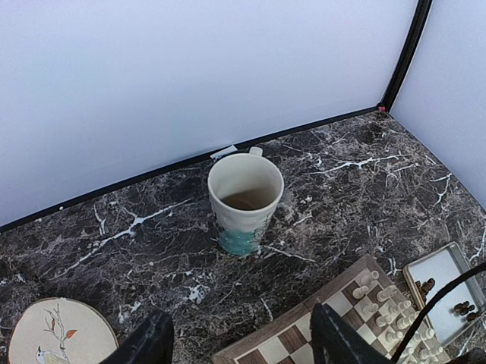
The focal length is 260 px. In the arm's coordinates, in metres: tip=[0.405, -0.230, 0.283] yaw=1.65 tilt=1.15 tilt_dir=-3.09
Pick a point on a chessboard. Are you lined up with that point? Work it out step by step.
Chessboard: at (380, 309)
Where the gripper would land if lowered straight down: (229, 357)
Error right in the picture ≈ 0.223 m
Error up in the picture ≈ 0.050 m
Picture right, in the arm's axes = (cos(yaw), sin(yaw)) = (cos(1.65), sin(1.65)) = (-0.079, 0.997)
Picture up, in the arm's axes = (-sin(yaw), cos(yaw)) = (-0.997, -0.079)
Move = error right · picture right + error up · picture up = 0.223 · (-0.079, 0.997) + 0.050 · (-0.997, -0.079) = (-0.067, 0.218) m
Goal = tip + move = (0.405, -0.230) + (-0.067, 0.218) = (0.338, -0.012) m
Length of the move = √((-0.067)² + 0.218²) = 0.228 m
Lined up (within 0.02 m)? 0.228 ≥ 0.02, so no
